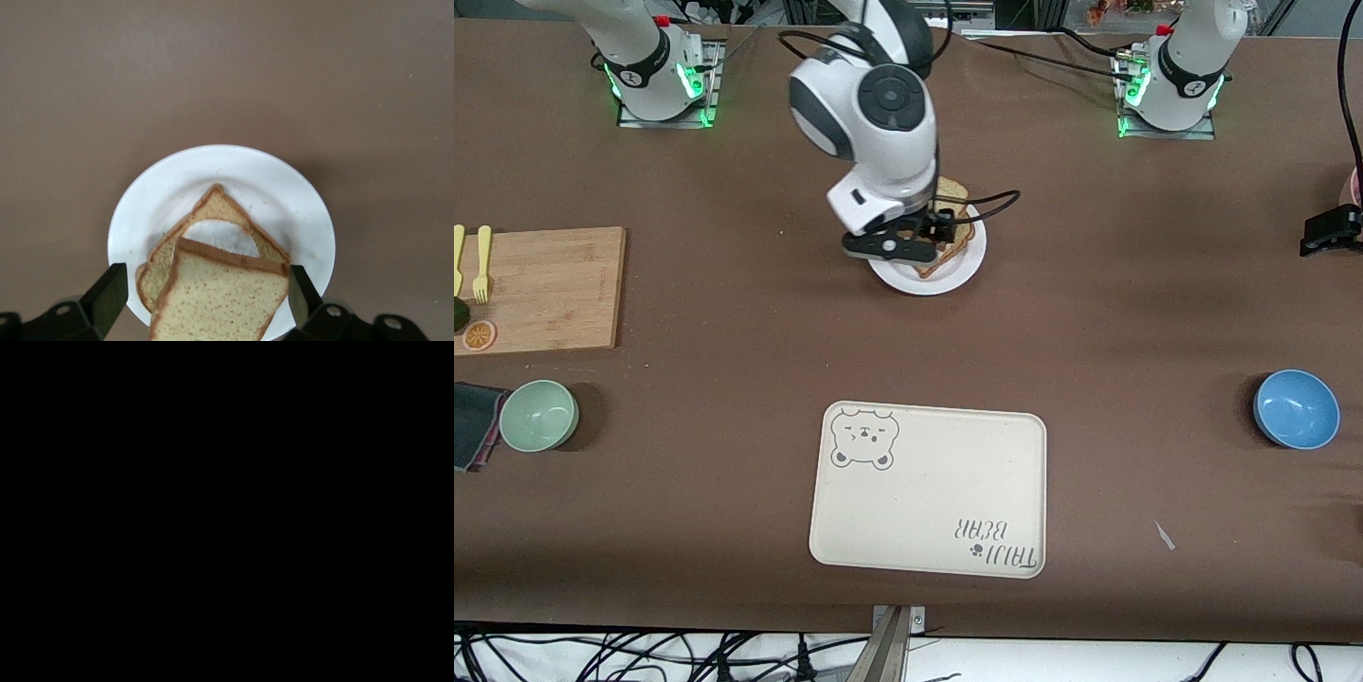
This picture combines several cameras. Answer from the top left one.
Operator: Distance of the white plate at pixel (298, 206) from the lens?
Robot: ~269mm
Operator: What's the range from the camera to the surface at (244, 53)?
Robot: ~262mm
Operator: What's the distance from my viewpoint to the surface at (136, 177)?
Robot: ~288mm
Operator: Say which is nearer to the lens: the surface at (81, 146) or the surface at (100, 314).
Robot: the surface at (100, 314)
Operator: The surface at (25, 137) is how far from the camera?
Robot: ~278mm
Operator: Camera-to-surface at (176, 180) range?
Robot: ~261mm
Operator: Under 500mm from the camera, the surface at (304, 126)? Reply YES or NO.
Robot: YES
